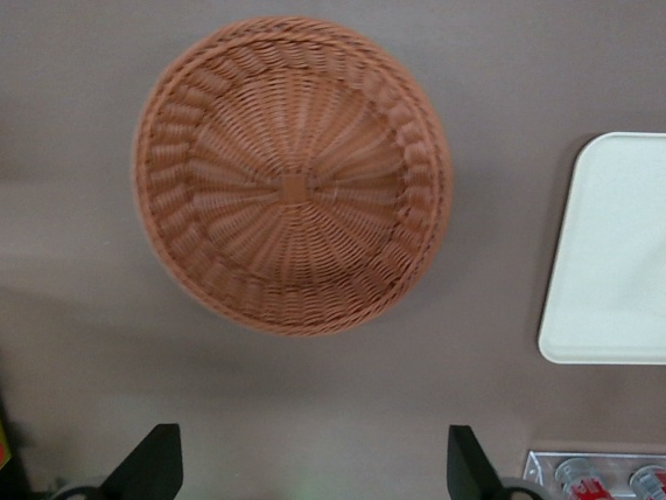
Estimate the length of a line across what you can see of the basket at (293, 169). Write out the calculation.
True span ≈ 28.5 cm
Edges: (135, 176), (450, 176)
Apparent span = 450 − 135 = 315 px
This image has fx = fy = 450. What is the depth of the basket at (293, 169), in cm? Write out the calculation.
Depth = focal length × true span ÷ apparent span = 450 × 28.5 ÷ 315 = 40.7 cm
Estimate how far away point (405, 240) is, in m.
0.454
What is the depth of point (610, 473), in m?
0.608
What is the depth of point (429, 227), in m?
0.426
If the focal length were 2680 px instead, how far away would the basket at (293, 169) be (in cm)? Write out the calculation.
Depth = focal length × true span ÷ apparent span = 2680 × 28.5 ÷ 315 = 242.5 cm
